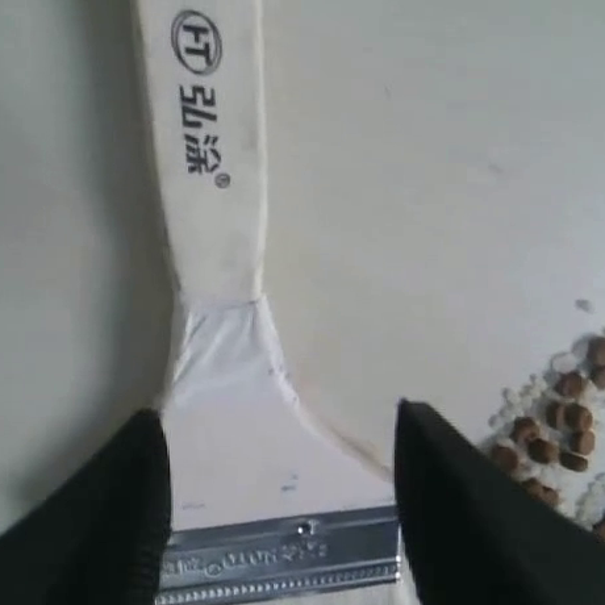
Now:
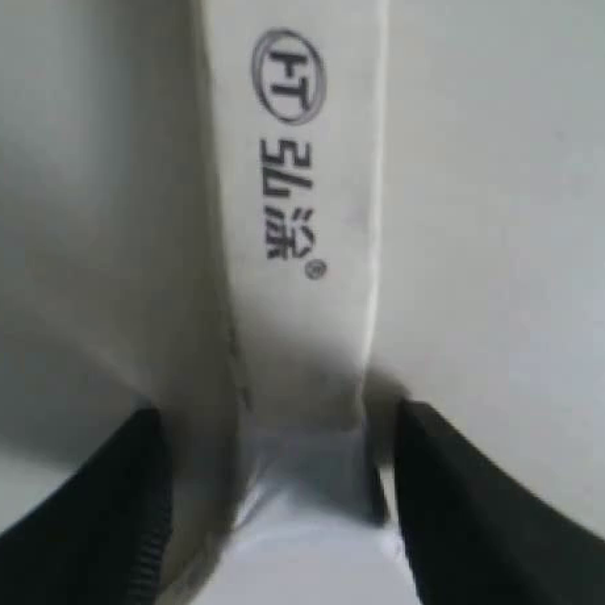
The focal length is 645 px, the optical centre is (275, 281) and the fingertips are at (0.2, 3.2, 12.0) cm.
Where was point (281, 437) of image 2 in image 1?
[203, 310]
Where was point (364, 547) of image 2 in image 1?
[268, 397]
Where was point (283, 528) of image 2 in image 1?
[209, 382]
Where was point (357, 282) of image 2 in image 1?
[251, 189]
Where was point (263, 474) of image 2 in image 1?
[192, 339]
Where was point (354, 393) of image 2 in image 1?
[254, 275]
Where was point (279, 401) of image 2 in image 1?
[200, 282]
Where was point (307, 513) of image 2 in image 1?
[225, 370]
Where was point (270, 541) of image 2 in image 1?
[200, 393]
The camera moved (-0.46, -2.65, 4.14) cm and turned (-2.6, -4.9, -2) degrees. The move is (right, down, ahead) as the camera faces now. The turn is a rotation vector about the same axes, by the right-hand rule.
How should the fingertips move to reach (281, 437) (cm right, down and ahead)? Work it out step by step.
Match in image 1: (203, 310)
Lens distortion: small
Corrected for the turn = (203, 310) rotated by (2.6, 4.9, 2) degrees = (258, 279)
Shift in y = 279 − 437 = -158 px
Pixels from centre = 279 − 281 = -2 px
Depth = (focal length × move down − pixels from centre × move ahead) ÷ shift = (645 × (-2.65) − (-2) × 4.14) ÷ (-158) = (-1709.25 − (-8.28)) ÷ (-158) = -1700.97 ÷ (-158) = 10.8 cm
Right of the camera = (x − centre x) × depth ÷ focal length = (281 − 275) × 10.8 ÷ 645 = 0.1 cm
Down from the camera = (y − centre y) × depth ÷ focal length = (437 − 281) × 10.8 ÷ 645 = 2.6 cm
From the fingertips = (right, down, depth) − fingertips = (0.1, 2.6, 10.8) − (0.2, 3.2, 12.0) = (-0.1, -0.6, -1.2) cm
Between the fingers? yes
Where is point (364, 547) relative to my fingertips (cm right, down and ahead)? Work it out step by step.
Match in image 1: (268, 397)
Lens distortion: small
Corrected for the turn = (268, 397) rotated by (2.6, 4.9, 2) degrees = (320, 368)
Shift in y = 368 − 547 = -179 px
Pixels from centre = 368 − 281 = 87 px
Depth = (focal length × move down − pixels from centre × move ahead) ÷ shift = (645 × (-2.65) − 87 × 4.14) ÷ (-179) = (-1709.25 − 360.18) ÷ (-179) = -2069.43 ÷ (-179) = 11.6 cm
Right of the camera = (x − centre x) × depth ÷ focal length = (364 − 275) × 11.6 ÷ 645 = 1.6 cm
Down from the camera = (y − centre y) × depth ÷ focal length = (547 − 281) × 11.6 ÷ 645 = 4.8 cm
From the fingertips = (right, down, depth) − fingertips = (1.6, 4.8, 11.6) − (0.2, 3.2, 12.0) = (1.4, 1.6, -0.4) cm
Between the fingers? maybe
